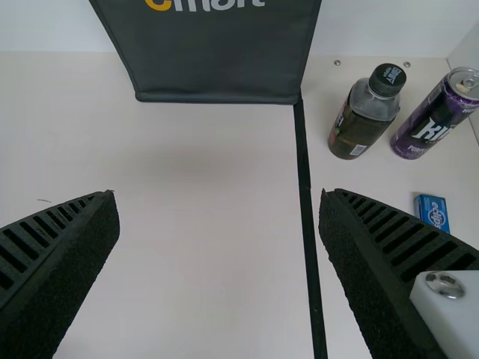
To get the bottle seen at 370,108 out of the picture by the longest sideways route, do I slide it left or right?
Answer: left
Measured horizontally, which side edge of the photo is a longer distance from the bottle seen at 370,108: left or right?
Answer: left
